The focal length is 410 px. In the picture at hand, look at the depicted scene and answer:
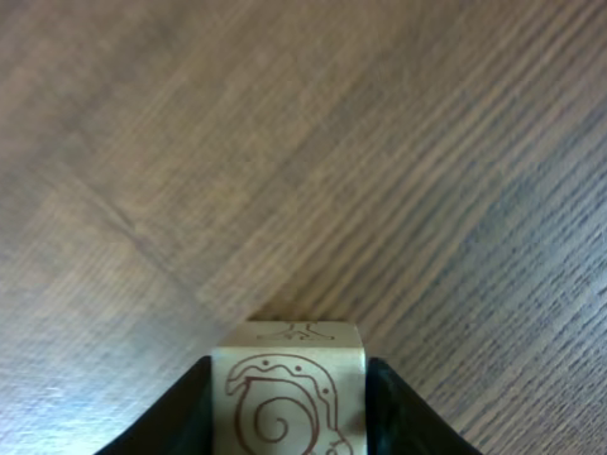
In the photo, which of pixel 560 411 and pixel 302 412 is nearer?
pixel 302 412

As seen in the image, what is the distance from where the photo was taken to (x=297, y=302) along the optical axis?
111mm

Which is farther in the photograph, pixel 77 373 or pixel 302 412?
pixel 77 373

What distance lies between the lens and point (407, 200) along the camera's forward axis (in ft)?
0.363

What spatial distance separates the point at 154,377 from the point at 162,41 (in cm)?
9.6

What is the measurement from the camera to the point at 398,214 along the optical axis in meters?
0.111

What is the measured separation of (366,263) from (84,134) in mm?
89

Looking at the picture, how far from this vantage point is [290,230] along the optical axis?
11.2 centimetres

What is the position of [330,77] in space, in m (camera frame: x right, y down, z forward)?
(0.007, -0.042, 0.114)

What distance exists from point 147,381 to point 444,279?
85 millimetres

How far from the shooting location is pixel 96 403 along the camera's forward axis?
0.369 feet

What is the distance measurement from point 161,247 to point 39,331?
4.3cm

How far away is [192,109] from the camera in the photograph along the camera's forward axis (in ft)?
0.381

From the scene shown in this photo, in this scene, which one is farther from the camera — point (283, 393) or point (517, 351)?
point (517, 351)

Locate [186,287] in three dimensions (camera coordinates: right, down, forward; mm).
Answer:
(-32, 17, 113)

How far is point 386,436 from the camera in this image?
75 mm

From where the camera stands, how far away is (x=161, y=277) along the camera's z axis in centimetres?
11.4
